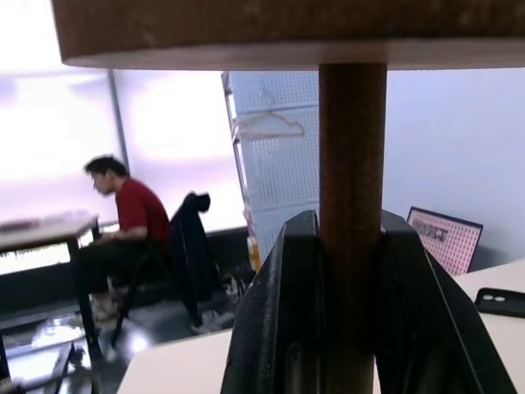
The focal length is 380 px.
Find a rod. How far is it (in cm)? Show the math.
Position in the image: (351, 244)
Edge pixels: (322, 240), (377, 240)
Span in the image = 377 − 322 = 55 px
Physical span ≈ 1.1 cm
Distance from the camera = focal length × physical span / span in the image = 380 × 1.1 / 55 = 7.6 cm
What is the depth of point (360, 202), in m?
0.072
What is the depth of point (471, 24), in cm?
4.8
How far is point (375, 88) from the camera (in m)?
0.068
